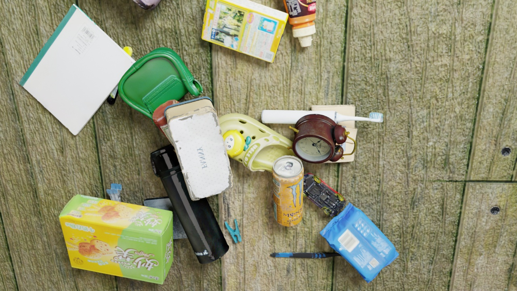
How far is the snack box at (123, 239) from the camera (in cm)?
77.1
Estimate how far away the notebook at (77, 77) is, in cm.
71.8
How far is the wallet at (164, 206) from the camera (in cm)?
80.0
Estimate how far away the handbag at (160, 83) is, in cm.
69.2
